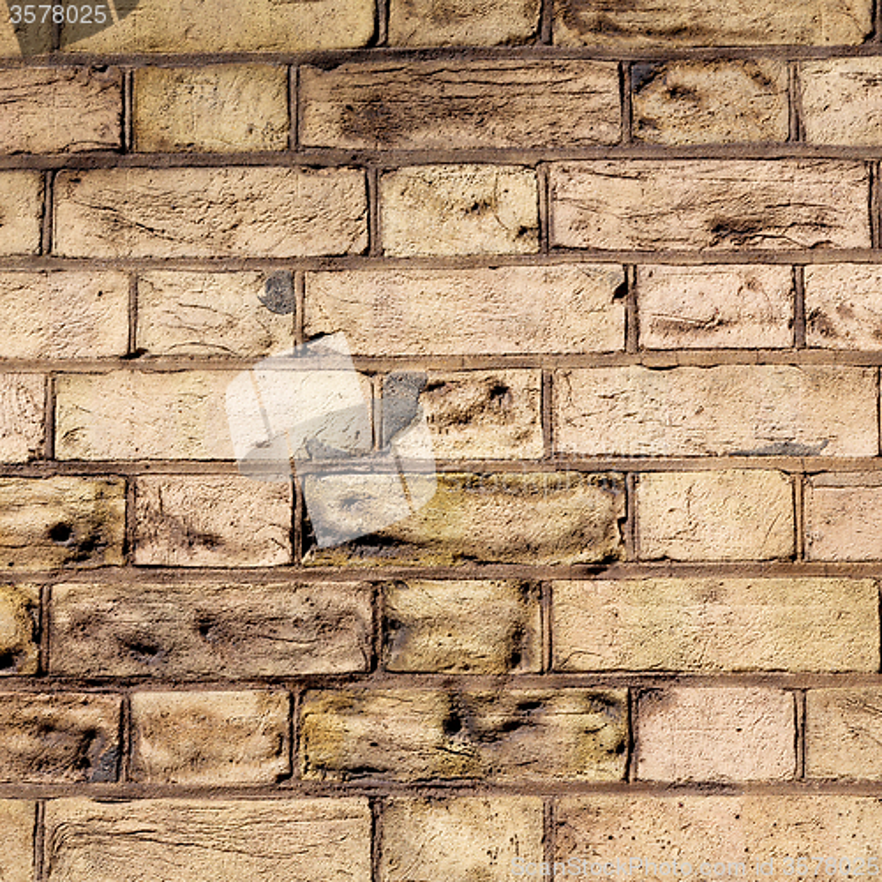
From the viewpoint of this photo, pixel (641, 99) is 68 cm away.
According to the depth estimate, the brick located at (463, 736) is 67 cm from the camera.
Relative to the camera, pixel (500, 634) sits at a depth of 67 cm.
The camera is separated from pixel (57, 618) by 67 cm.
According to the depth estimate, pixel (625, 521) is 67 cm from the camera.
